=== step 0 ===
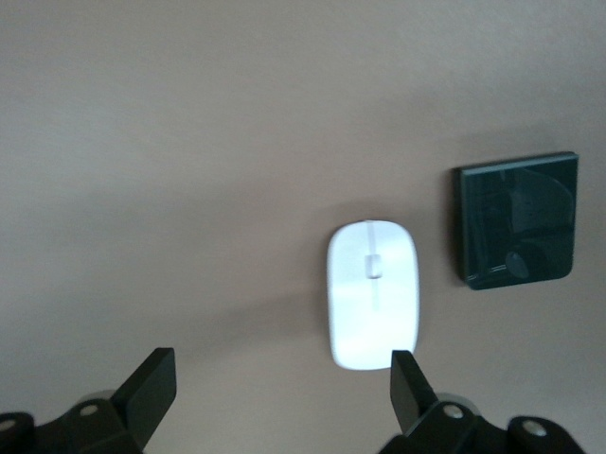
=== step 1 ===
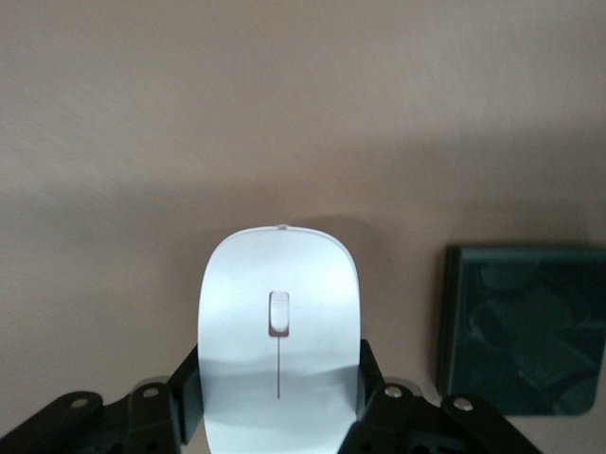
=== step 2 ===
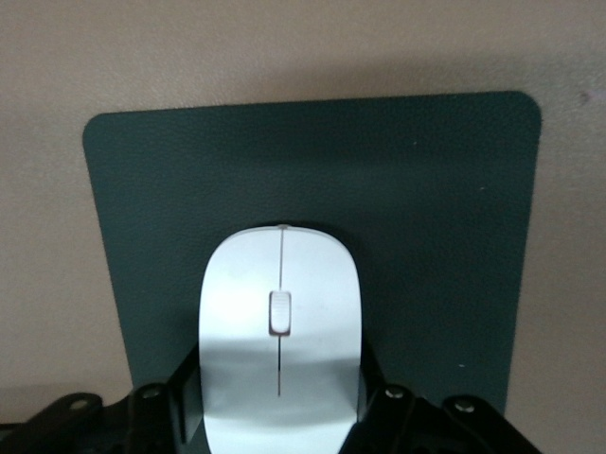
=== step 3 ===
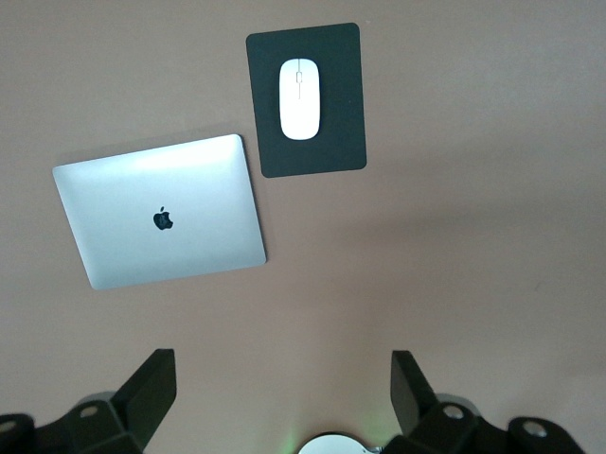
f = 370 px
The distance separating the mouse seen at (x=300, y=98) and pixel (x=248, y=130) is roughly nine centimetres.
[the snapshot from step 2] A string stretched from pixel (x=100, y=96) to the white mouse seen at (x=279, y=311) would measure ten centimetres.
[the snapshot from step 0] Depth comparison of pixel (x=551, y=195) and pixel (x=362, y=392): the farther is pixel (x=362, y=392).
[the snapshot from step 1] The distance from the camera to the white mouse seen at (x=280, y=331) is twelve centimetres.
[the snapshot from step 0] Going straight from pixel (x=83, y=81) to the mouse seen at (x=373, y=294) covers twenty-two centimetres.
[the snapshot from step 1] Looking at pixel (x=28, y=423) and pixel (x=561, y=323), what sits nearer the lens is pixel (x=28, y=423).
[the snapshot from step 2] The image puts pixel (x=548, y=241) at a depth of thirteen centimetres.
